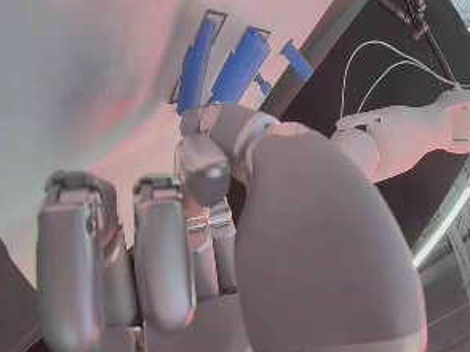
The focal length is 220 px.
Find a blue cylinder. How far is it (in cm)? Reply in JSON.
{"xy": [246, 60], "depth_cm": 13.7}
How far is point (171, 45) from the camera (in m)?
0.11
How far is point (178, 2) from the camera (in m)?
0.09
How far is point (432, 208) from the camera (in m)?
0.92
